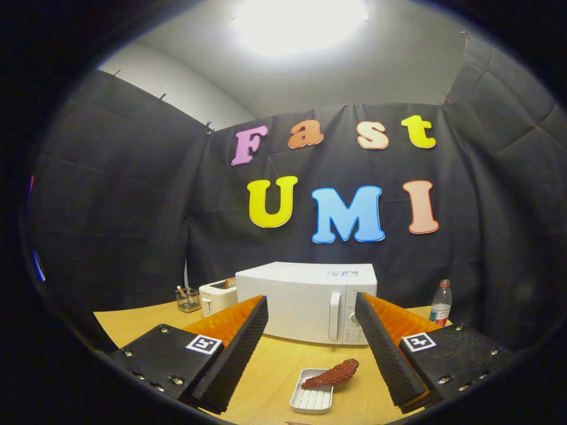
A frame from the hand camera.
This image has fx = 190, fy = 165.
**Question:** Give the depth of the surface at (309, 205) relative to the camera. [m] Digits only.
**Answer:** 0.944

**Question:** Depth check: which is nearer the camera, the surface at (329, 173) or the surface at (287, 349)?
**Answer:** surface at (287, 349)

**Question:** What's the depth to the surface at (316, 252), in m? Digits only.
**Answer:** 0.868

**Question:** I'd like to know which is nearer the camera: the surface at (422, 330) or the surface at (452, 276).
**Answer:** surface at (422, 330)

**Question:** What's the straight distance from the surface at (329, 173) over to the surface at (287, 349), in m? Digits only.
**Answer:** 0.883

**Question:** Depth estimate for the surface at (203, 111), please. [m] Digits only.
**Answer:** 1.784

